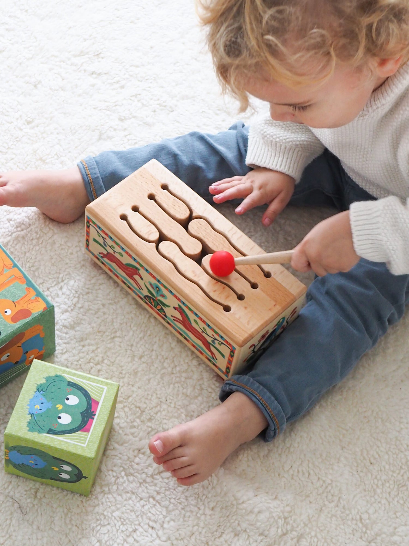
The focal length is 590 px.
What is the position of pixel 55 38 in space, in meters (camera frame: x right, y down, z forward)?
(-0.28, -0.45, 1.12)

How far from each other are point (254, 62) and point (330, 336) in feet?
1.24

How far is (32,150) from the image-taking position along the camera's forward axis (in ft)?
3.29

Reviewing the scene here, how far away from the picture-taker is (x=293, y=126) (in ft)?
3.00

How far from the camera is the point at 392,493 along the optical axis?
778 millimetres

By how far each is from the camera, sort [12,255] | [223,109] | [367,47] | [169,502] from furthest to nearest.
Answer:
[223,109], [12,255], [169,502], [367,47]

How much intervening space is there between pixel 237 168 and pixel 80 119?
307mm

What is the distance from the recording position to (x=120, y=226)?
31.6 inches

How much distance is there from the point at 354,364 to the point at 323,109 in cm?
36

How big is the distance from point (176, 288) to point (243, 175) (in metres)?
0.27

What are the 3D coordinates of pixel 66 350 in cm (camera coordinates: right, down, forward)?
(-19, 11, 83)

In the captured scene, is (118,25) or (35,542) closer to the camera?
(35,542)

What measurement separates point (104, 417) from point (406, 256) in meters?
0.41

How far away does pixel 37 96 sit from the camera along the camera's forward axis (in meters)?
1.05

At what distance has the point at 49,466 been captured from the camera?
2.24ft

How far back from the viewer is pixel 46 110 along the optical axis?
1041 millimetres

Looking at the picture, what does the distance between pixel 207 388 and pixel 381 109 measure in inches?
17.3

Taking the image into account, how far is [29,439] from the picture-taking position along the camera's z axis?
65 cm

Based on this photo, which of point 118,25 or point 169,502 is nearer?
point 169,502

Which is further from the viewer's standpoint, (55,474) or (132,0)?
(132,0)

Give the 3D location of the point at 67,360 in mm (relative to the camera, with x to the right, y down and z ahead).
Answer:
(-191, 122, 824)

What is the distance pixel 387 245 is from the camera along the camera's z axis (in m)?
0.72

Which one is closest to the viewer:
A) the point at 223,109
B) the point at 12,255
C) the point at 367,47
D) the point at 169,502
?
the point at 367,47
